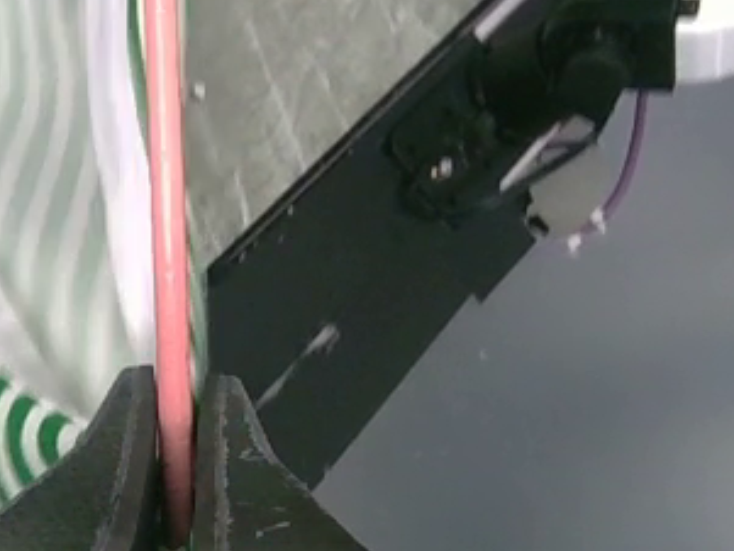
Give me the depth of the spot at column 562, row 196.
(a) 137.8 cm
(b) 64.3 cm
b
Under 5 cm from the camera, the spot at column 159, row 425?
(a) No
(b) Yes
a
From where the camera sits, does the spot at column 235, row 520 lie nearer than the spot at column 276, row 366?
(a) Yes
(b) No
a
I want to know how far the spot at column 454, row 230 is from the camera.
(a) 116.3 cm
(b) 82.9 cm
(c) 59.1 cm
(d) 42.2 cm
c
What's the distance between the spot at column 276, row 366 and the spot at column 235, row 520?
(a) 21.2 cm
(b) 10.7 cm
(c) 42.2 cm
c
